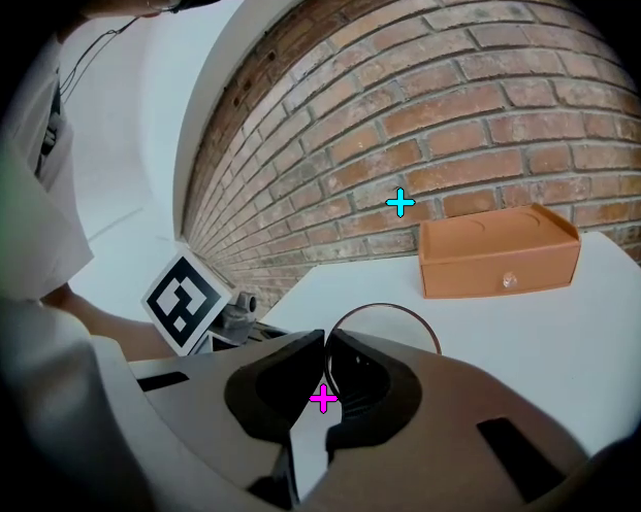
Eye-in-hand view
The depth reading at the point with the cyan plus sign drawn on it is 29.1 centimetres.
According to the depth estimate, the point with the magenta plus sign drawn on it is 15.2 centimetres from the camera.
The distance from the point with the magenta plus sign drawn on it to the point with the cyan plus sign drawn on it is 35.6 centimetres.
